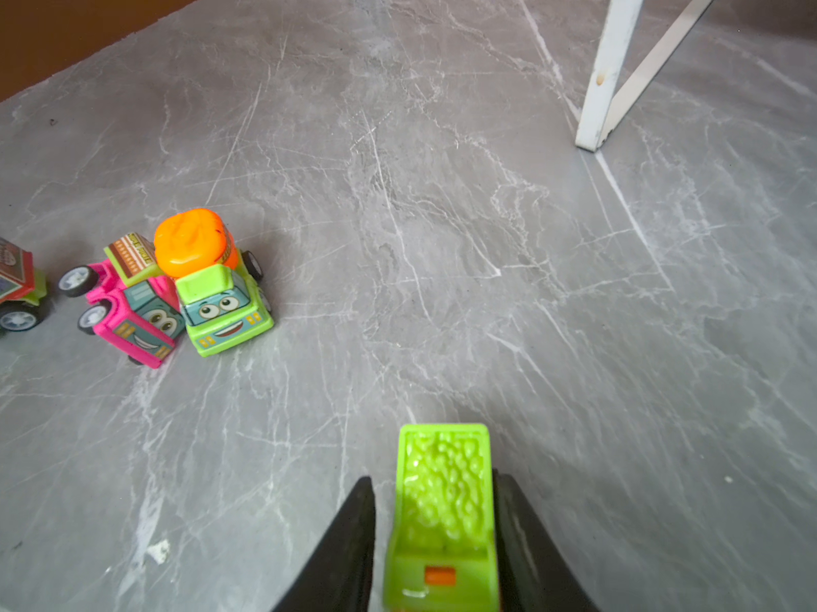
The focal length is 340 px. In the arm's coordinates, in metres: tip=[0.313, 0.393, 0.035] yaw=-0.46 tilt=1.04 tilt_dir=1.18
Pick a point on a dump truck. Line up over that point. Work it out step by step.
Dump truck: pixel (444, 509)
Where the gripper would land: (430, 491)
Offset right in the picture ≈ 0.004 m
Offset up in the picture ≈ -0.004 m
Picture right, in the arm's axes = (cos(yaw), sin(yaw)) = (cos(-0.46), sin(-0.46)) = (0.896, -0.444)
Picture up, in the arm's axes = (-sin(yaw), cos(yaw)) = (0.444, 0.896)
Move = offset right * picture right + offset up * picture up = 0.004 * (0.896, -0.444) + (-0.004) * (0.444, 0.896) = (0.002, -0.005) m
New position = tip + move = (0.313, 0.393) + (0.002, -0.005) = (0.315, 0.388) m
Length of the move = sqrt(0.002^2 + (-0.005)^2) = 0.005 m
Lined up before the move (within 0.02 m)? 0.005 < 0.02, so yes
